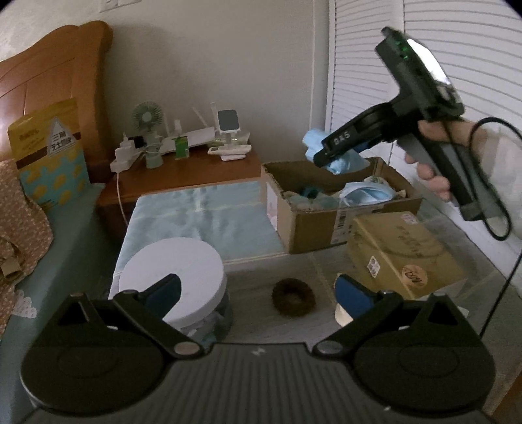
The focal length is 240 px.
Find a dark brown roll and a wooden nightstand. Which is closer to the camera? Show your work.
Dark brown roll: at (289, 286), depth: about 25.4 cm
Wooden nightstand: at (200, 170), depth: about 67.1 cm
Compare the depths: 25.4 < 67.1
Closer: dark brown roll
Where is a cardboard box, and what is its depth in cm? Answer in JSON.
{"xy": [394, 253], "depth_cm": 21.8}
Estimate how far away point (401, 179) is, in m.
0.351
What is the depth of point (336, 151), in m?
0.226
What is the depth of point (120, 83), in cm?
71.5
